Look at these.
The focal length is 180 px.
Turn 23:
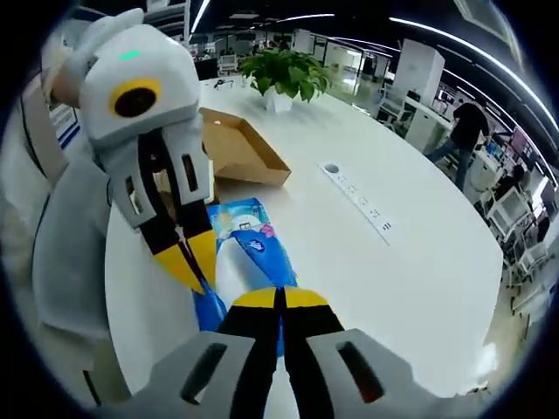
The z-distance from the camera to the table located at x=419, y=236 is 14 inches.
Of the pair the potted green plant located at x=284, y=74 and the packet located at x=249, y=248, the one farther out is the potted green plant.
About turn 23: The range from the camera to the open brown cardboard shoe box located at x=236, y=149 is 17 inches.
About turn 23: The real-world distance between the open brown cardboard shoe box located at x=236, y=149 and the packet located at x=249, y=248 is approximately 13 inches.
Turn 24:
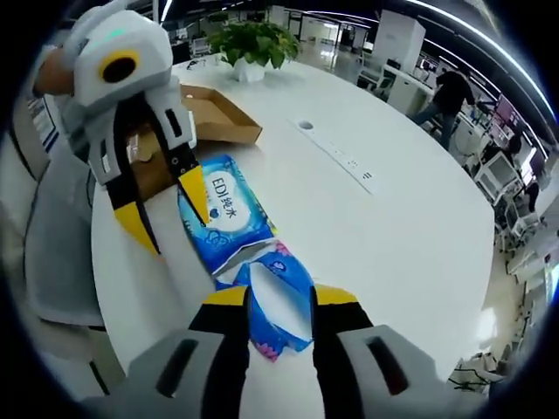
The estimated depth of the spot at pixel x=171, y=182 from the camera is 12 inches.
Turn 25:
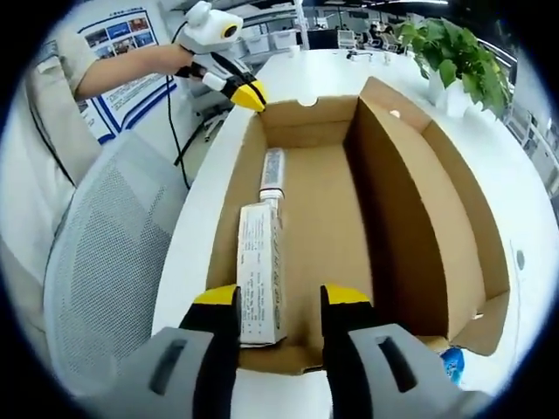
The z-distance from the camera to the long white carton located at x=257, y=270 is 5 inches.
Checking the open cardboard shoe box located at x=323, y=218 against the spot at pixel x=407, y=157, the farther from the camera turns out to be the open cardboard shoe box located at x=323, y=218.
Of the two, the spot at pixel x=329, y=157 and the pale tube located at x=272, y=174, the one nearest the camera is the pale tube located at x=272, y=174.
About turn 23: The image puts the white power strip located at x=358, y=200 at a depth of 16 inches.
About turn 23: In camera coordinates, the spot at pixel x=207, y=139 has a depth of 15 inches.
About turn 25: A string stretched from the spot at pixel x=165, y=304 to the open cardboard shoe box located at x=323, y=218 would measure 9 inches.
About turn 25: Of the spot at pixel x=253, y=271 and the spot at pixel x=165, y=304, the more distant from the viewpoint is the spot at pixel x=165, y=304.
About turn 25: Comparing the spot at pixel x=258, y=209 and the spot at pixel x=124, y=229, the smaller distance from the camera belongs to the spot at pixel x=258, y=209.
